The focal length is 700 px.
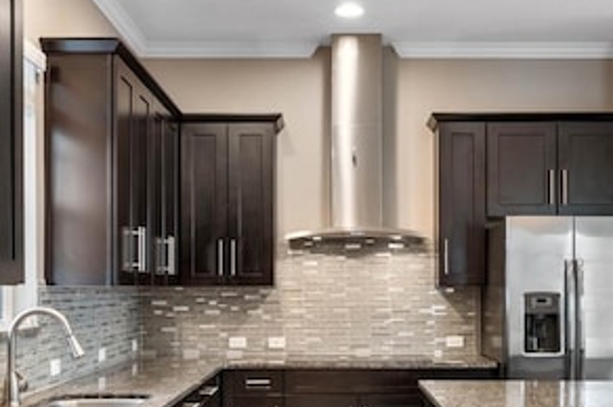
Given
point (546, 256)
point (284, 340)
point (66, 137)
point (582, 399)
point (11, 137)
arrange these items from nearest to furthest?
point (11, 137), point (582, 399), point (66, 137), point (546, 256), point (284, 340)

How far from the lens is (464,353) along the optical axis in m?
4.75

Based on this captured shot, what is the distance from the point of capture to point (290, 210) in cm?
498

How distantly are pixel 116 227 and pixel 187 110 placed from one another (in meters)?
2.07

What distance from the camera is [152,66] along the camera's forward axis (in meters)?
5.09

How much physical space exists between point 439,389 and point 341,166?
7.05ft

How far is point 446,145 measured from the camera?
15.2 feet

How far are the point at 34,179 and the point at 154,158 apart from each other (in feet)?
2.57

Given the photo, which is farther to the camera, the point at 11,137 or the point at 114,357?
the point at 114,357

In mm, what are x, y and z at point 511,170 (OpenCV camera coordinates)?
(1338, -203, 4592)

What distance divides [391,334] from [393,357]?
17cm

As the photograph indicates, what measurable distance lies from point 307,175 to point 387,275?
35.5 inches

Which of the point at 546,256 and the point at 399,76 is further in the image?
the point at 399,76

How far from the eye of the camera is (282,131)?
16.5 ft

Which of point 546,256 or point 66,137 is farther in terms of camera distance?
point 546,256

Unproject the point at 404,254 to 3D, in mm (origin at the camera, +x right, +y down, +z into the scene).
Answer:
(684, 367, 4881)

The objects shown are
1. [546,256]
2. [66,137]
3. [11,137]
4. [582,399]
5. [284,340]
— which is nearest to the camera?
[11,137]

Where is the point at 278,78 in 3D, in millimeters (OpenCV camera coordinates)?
(-192, -855, 5057)

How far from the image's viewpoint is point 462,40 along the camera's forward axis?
4892 mm

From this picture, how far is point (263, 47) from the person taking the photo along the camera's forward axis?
5037 millimetres

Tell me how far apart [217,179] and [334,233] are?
2.86 ft

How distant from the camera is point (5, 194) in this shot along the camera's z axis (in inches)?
83.8

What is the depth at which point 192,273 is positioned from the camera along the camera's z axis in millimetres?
4638
